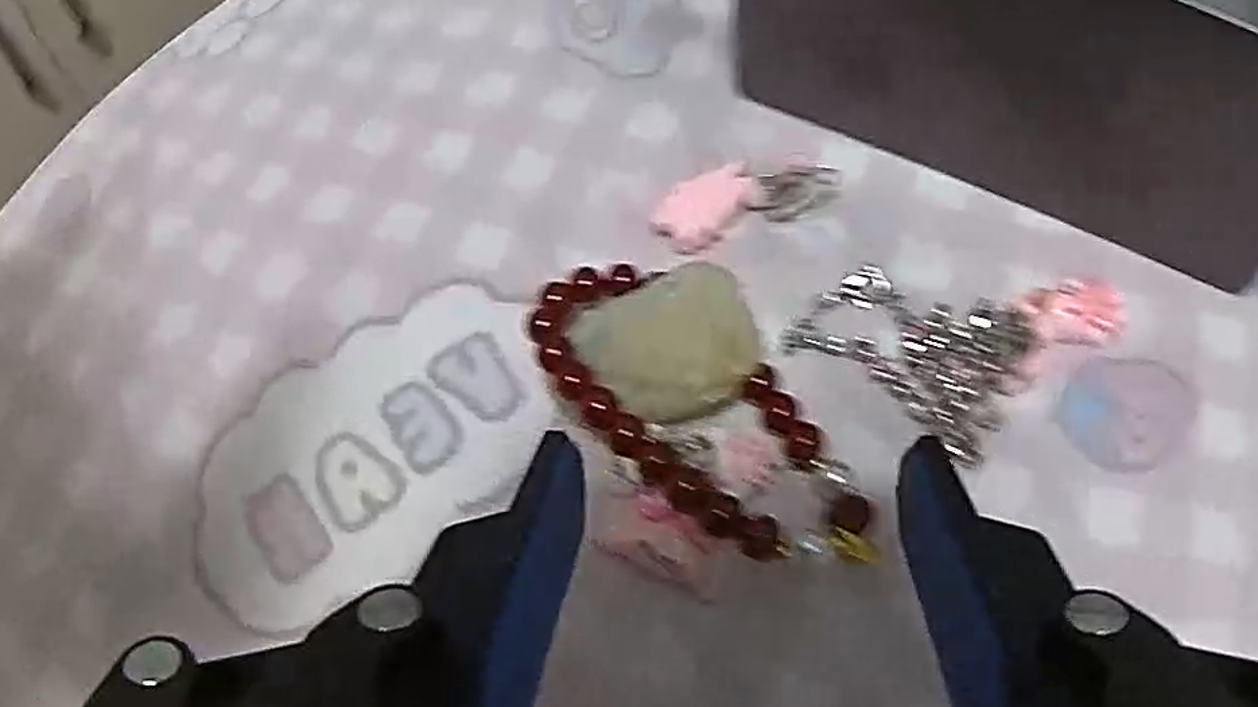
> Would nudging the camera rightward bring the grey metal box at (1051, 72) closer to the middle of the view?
Yes.
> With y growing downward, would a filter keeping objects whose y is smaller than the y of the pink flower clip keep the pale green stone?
No.
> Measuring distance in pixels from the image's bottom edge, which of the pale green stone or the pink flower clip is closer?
The pale green stone.
